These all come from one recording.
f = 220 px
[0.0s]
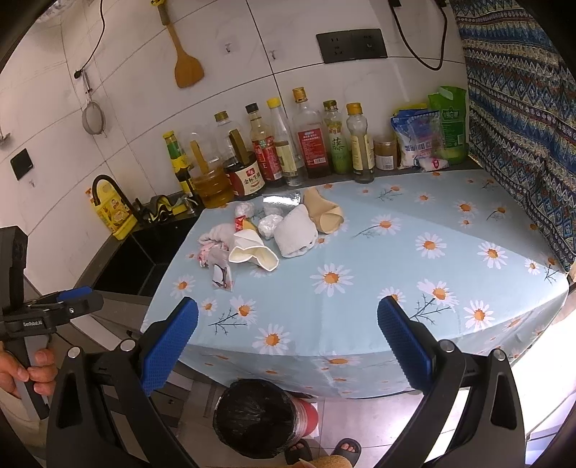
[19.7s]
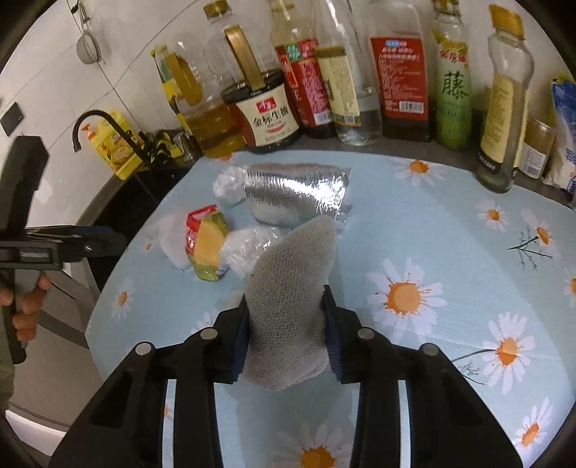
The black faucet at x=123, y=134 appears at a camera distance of 47.2cm.
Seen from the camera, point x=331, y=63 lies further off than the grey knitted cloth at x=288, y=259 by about 7.6cm.
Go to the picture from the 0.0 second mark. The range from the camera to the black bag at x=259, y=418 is 54.2cm.
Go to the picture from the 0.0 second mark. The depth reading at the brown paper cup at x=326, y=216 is 39.0cm.
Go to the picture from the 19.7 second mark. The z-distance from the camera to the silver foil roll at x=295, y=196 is 16.9cm.
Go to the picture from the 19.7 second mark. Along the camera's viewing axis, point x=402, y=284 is 14.8cm out.
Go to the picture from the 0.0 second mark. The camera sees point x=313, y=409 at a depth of 72.2cm.
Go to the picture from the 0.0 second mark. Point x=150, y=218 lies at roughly 73.6cm from the camera.
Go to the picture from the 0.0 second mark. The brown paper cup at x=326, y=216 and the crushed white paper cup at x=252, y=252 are 14.5cm apart.
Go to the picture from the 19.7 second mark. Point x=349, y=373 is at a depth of 6.1cm.
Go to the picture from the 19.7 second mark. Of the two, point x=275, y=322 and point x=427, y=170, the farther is point x=427, y=170.
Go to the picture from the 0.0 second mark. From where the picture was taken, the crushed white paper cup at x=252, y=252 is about 35.7cm away.
